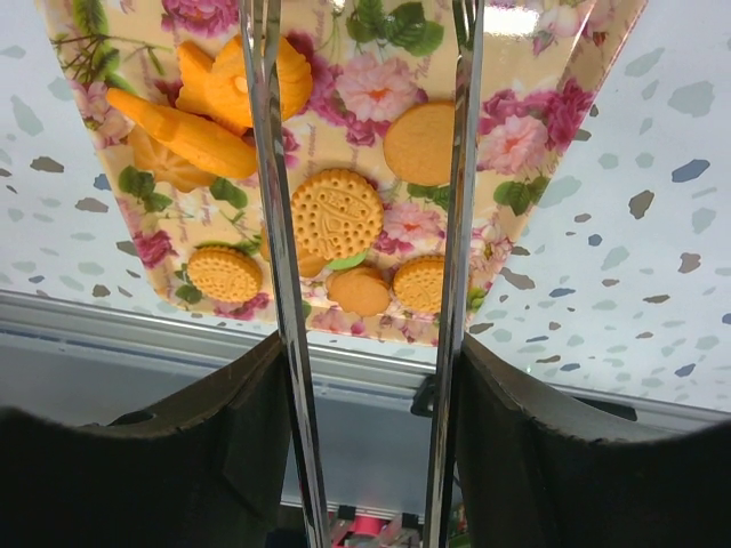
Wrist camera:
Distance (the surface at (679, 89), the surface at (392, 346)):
0.251 m
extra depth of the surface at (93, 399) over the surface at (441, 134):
0.297 m
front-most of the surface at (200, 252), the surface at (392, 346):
The surface at (200, 252)
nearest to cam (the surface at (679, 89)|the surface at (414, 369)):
The surface at (679, 89)
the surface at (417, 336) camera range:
0.326 m
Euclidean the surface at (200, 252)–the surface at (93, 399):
0.334 m
